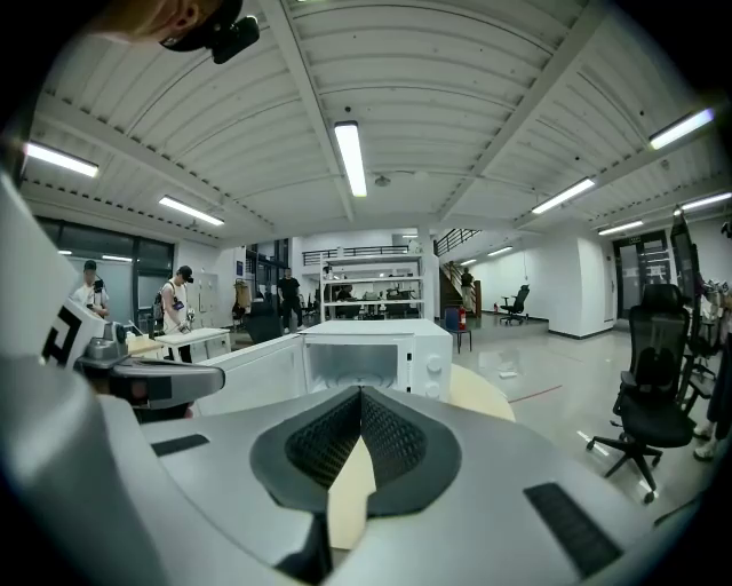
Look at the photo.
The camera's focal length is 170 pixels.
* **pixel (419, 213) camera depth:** 3.40 m
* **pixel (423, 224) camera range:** 3.42 m
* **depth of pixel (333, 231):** 3.72 m
